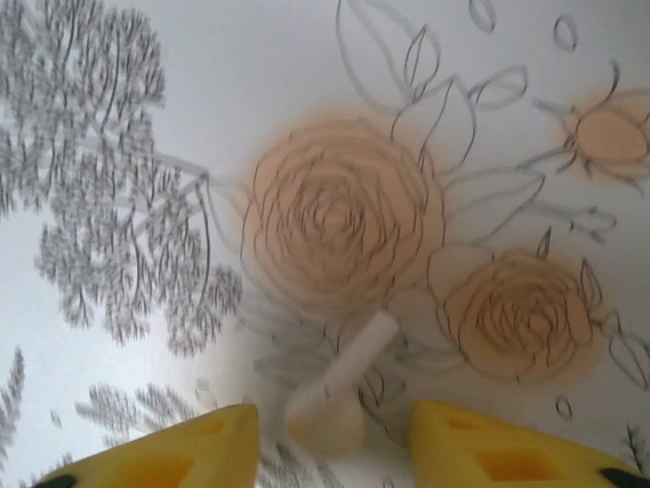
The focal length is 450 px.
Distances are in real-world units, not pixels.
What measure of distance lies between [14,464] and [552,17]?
15.6 cm

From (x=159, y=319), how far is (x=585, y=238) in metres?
0.090

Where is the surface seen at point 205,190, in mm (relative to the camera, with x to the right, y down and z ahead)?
(-25, -11, 95)

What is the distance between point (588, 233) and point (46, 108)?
0.116 metres

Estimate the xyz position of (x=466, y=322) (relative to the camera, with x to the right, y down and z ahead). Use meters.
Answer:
(0.029, 0.016, 0.090)

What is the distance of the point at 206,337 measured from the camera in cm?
9.8

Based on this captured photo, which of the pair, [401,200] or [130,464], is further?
[401,200]

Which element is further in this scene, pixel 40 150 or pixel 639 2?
pixel 40 150

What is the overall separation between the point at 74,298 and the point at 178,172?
0.129 ft

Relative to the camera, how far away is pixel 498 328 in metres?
0.089

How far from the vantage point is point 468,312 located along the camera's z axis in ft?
0.293

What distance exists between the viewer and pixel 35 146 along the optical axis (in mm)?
100

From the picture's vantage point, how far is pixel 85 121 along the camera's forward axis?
98 millimetres

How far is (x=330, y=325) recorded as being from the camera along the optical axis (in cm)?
9.4

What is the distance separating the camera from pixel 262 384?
0.098m

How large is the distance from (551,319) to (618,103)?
0.042 m

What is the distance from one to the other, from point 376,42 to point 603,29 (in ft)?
0.135

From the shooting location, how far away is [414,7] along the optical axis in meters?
0.085

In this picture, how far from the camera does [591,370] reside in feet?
0.284

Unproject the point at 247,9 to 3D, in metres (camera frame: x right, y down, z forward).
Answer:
(-0.016, -0.047, 0.090)

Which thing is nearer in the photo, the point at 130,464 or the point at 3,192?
the point at 130,464
